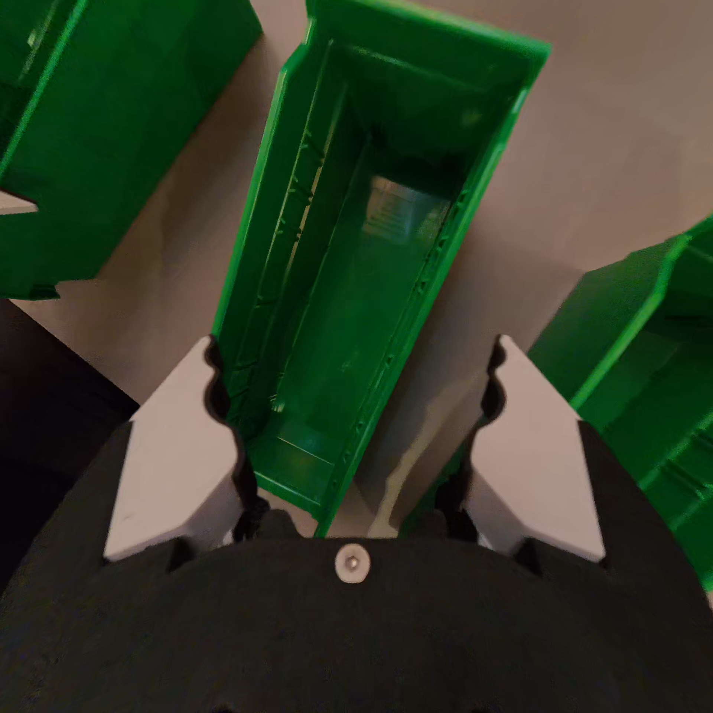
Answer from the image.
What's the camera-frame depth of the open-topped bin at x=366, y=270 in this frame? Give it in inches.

9.5 in.

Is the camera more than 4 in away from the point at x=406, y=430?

Yes.

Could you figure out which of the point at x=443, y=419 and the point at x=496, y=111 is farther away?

The point at x=443, y=419.

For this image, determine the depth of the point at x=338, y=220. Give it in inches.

9.4 in.

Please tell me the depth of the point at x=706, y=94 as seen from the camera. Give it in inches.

7.1 in.

